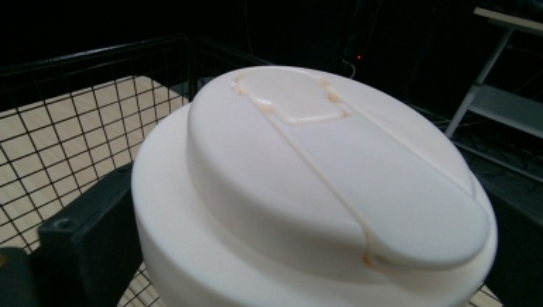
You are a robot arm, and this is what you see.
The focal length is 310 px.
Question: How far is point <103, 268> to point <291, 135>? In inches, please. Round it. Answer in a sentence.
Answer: The actual distance between point <103, 268> and point <291, 135> is close to 2 in.

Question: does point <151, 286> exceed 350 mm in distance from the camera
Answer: No

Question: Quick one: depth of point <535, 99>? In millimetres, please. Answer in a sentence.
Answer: The depth of point <535, 99> is 1496 mm.

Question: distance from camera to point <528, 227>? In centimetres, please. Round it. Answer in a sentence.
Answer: The range from the camera to point <528, 227> is 7 cm.

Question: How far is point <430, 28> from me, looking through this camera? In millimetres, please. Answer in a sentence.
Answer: In this image, the depth of point <430, 28> is roughly 1227 mm.

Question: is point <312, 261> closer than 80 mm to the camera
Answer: Yes

